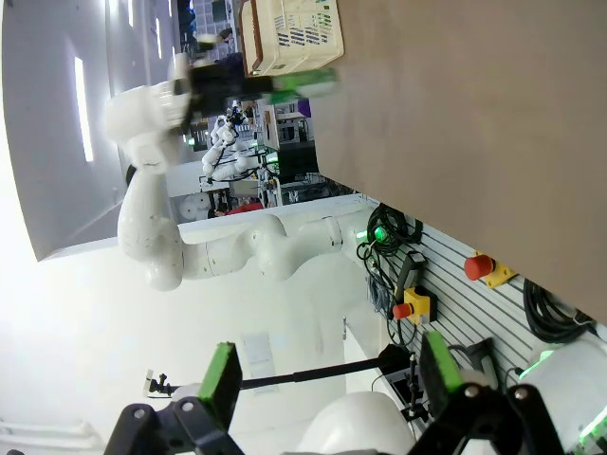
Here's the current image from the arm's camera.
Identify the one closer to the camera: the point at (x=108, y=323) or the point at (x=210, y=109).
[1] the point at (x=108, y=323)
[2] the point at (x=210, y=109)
2

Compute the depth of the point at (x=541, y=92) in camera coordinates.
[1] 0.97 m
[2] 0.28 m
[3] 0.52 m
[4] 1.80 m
2

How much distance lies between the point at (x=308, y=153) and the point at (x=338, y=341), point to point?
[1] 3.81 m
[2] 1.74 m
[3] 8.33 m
2

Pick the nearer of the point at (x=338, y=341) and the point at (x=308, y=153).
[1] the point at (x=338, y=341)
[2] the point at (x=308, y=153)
1

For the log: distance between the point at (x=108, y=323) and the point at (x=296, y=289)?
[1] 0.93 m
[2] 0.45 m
1

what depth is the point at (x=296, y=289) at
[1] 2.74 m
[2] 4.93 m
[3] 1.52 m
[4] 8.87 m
3

